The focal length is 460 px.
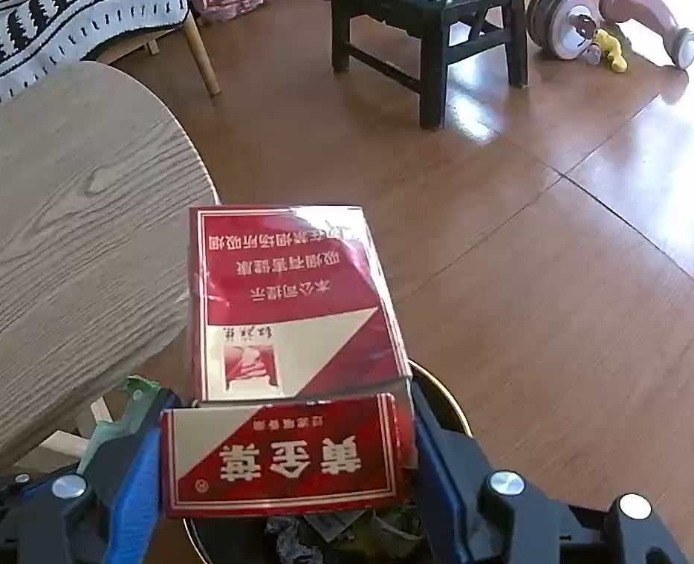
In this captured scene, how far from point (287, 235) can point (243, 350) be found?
0.040 metres

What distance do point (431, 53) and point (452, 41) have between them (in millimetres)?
97

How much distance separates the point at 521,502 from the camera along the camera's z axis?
7.1cm

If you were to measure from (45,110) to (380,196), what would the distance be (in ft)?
2.056

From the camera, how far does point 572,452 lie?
0.559 metres

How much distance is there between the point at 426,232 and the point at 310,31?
101.2 centimetres

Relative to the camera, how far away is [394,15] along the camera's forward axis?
0.907 m

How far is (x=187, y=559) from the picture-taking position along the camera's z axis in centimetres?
52.0

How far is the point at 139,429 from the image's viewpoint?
9.0 centimetres

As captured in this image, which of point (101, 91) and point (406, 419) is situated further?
point (101, 91)

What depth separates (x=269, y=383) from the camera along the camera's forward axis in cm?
10.7

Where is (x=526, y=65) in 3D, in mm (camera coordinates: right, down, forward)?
(488, -562, 1038)

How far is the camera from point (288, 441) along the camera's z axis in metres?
0.098

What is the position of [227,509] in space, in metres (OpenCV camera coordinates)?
(-0.025, 0.050, 0.088)

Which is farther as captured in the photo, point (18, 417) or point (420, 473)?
point (18, 417)

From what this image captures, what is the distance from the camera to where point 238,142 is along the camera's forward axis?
105.6 cm

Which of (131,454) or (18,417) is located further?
(18,417)

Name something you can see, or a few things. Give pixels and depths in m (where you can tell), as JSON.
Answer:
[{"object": "black chair", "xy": [435, 7], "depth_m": 0.807}, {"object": "green shell", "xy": [131, 415]}]
